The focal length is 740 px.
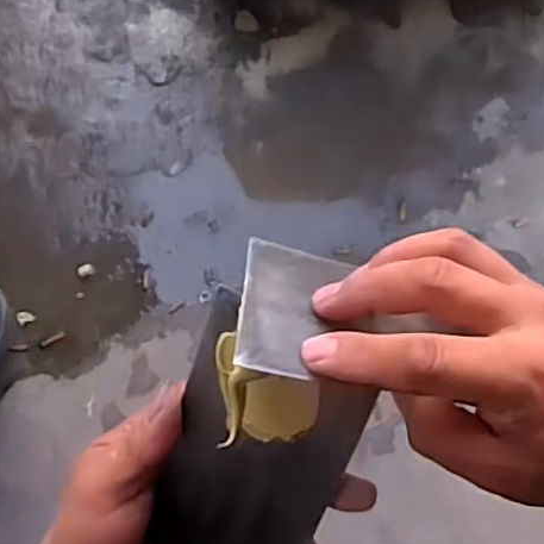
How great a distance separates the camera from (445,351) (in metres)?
0.253

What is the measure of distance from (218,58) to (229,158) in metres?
0.332

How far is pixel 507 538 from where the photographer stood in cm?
137.2

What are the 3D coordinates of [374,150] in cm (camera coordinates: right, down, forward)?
(25.7, -30.3, 184.9)

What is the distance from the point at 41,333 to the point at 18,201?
1.197 feet

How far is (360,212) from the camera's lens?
73.80 inches

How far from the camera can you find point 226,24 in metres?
2.093

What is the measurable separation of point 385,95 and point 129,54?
0.736 m

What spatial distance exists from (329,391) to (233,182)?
5.259 ft

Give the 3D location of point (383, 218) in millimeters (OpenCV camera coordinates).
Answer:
(285, -135, 1868)

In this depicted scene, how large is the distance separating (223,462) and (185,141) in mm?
1689

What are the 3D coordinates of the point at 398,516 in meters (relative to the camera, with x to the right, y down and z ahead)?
(0.245, 0.473, 1.410)

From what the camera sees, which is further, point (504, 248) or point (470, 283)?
point (504, 248)

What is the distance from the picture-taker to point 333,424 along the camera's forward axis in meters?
0.293

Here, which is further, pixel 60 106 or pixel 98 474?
pixel 60 106

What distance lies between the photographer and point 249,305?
0.285 m

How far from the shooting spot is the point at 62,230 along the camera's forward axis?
1861 millimetres

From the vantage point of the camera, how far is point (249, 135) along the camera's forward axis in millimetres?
1890

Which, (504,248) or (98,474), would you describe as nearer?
(98,474)

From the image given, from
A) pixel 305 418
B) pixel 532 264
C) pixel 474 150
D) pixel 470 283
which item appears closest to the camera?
pixel 470 283

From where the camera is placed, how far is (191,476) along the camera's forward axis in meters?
0.321

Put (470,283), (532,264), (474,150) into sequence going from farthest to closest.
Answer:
(474,150), (532,264), (470,283)

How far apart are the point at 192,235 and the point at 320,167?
0.366 metres
